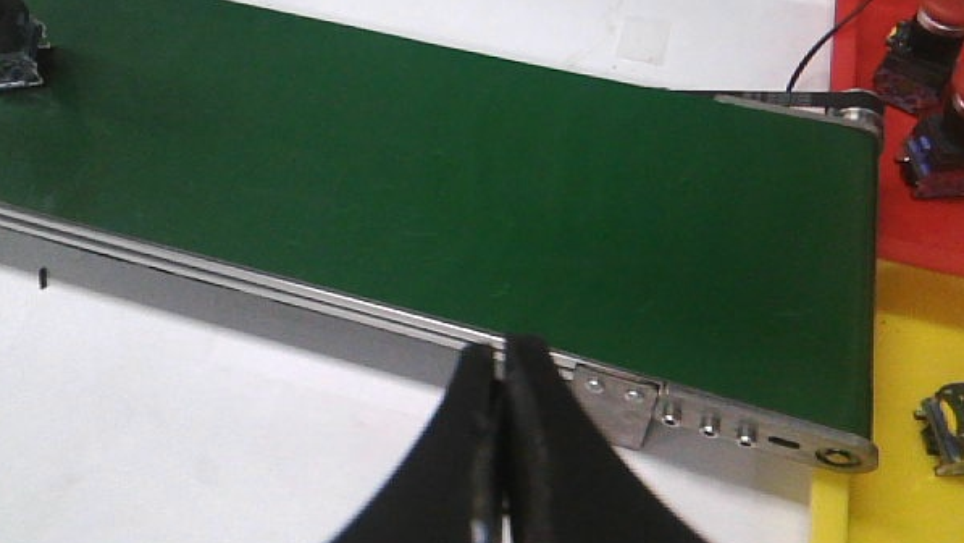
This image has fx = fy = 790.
Looking at this frame, how far are the fingertips from the red plastic tray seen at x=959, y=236?
1: 38.2 cm 2: 8.7 cm 3: 18.2 cm 4: 80.2 cm
1
In the left-right direction, how far is the red cap seen at x=956, y=0 from the fingers?
1: right by 23.0 cm 2: left by 23.0 cm
1
How much does the wrist need to advance for the fingertips to be even with the red cap seen at x=956, y=0?
1: 32.3 cm 2: 15.0 cm
1
